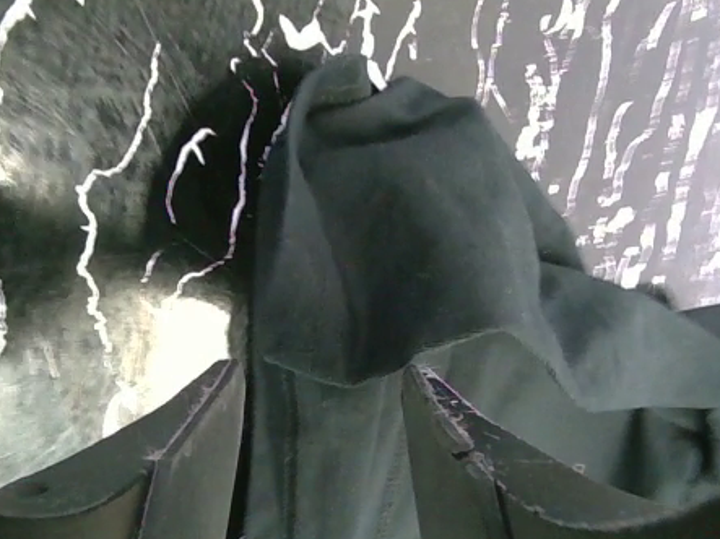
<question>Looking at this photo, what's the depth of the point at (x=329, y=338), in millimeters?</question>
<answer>167 mm</answer>
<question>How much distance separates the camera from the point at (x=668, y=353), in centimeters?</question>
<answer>31.9 cm</answer>
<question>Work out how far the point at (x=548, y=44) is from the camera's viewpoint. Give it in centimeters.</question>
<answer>27.8 cm</answer>
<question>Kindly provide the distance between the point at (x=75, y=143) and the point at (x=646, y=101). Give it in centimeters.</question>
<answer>30.6 cm</answer>
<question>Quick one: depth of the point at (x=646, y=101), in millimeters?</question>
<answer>352 mm</answer>
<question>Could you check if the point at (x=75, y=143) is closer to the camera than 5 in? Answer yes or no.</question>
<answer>no</answer>
